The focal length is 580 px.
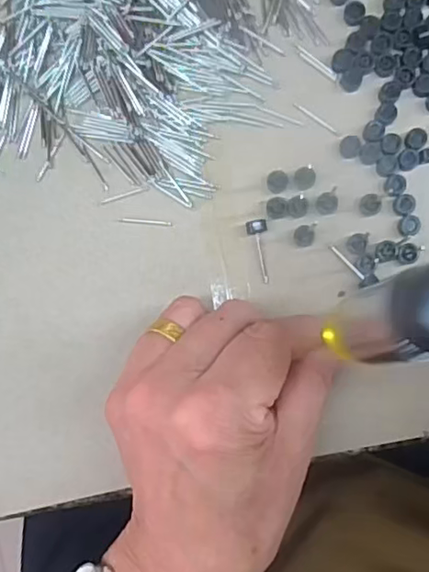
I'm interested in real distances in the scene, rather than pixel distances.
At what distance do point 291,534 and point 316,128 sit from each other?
0.608 feet

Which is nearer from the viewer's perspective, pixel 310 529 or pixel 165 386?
pixel 165 386

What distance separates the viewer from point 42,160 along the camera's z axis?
10.56 inches

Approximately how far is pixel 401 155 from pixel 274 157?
0.183 feet

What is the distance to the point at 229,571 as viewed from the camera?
20.5cm

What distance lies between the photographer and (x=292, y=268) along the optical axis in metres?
0.259

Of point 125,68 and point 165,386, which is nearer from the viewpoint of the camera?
point 165,386

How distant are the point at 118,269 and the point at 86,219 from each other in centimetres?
2.6

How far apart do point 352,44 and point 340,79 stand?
0.016m

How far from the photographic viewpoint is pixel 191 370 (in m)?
0.203

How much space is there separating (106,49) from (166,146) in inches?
1.98

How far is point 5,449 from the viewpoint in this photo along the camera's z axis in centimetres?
26.1

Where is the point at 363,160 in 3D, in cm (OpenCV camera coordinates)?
(6.6, -5.5, 26.0)

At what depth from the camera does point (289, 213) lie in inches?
10.24

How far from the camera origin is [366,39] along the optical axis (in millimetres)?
261

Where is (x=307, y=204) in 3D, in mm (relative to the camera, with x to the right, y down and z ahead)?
(41, -35, 258)

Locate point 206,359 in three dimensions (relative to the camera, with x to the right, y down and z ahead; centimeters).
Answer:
(-0.3, 2.7, 20.7)

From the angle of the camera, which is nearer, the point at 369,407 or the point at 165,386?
the point at 165,386

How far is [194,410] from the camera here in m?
0.187

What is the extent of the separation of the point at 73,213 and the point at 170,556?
0.495 ft

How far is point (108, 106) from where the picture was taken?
266 mm
